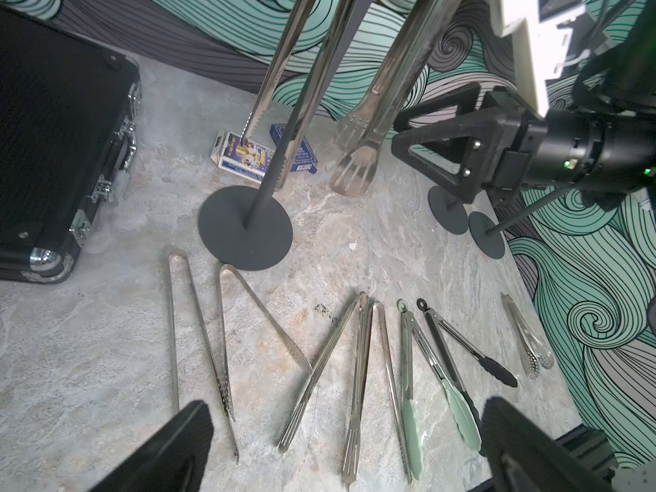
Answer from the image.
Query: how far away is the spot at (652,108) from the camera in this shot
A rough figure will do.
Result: About 19 cm
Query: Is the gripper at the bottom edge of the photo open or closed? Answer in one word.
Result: Open
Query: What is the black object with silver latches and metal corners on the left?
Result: A hard carrying case
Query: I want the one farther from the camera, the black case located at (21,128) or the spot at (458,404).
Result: The spot at (458,404)
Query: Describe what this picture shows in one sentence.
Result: Several pairs of metal tongs lie on a stone-patterned surface near a black case, small card boxes and round-based stands, with a robot arm and gripper at the upper right and a wavy green and grey pattern behind.
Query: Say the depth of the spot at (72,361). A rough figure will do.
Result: About 31 cm
